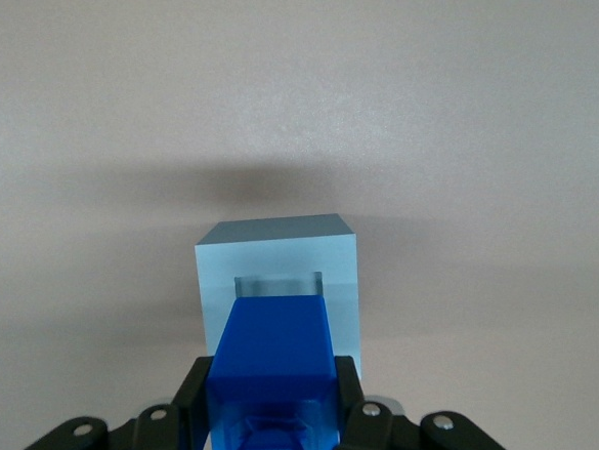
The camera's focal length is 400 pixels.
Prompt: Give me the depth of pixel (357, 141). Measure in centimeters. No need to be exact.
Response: roughly 29 cm

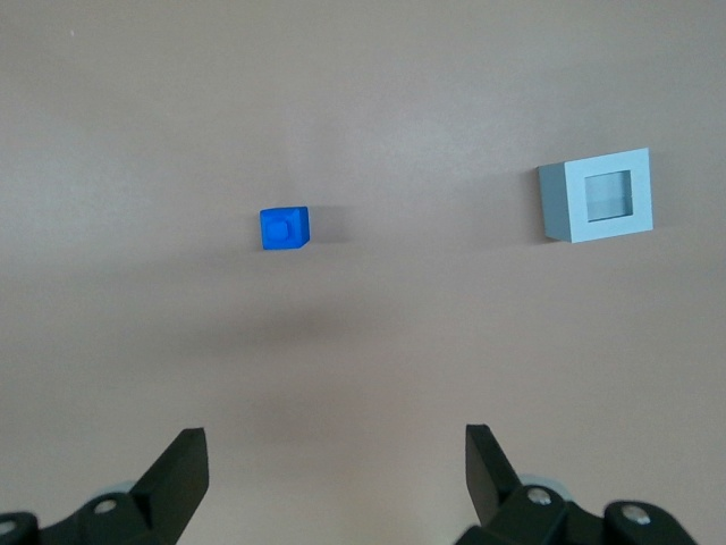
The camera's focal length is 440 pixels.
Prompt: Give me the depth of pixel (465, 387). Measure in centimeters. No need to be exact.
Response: roughly 61 cm

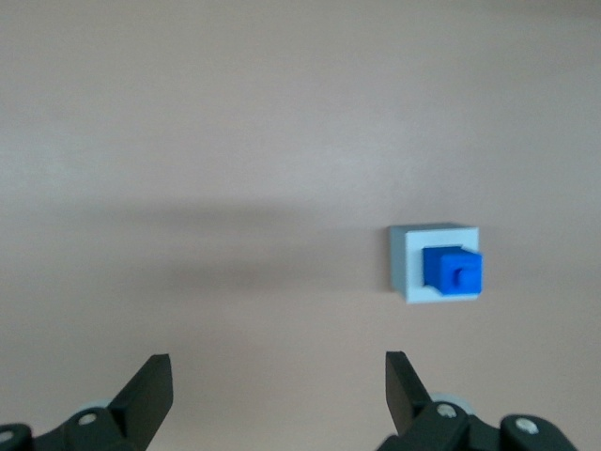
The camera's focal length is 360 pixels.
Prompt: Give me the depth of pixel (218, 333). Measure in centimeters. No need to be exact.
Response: roughly 53 cm

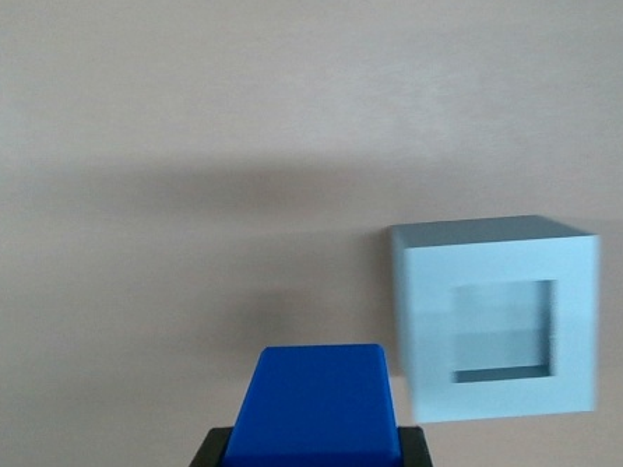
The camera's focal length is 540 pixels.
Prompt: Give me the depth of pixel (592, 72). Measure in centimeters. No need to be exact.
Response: roughly 31 cm

